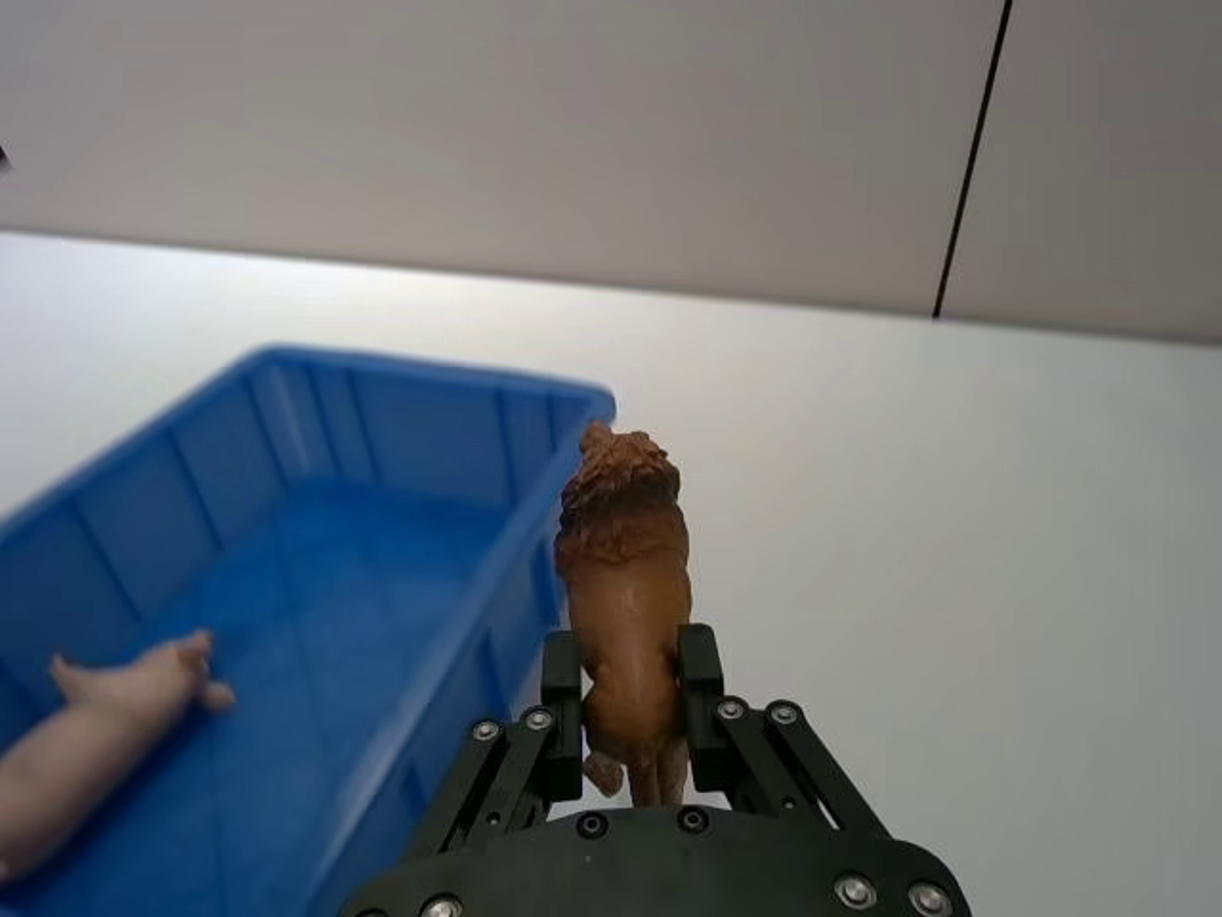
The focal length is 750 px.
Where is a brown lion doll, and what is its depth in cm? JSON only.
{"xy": [621, 543], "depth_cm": 17.4}
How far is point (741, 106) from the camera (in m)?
0.477
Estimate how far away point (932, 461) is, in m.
0.383
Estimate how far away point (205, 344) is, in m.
0.516
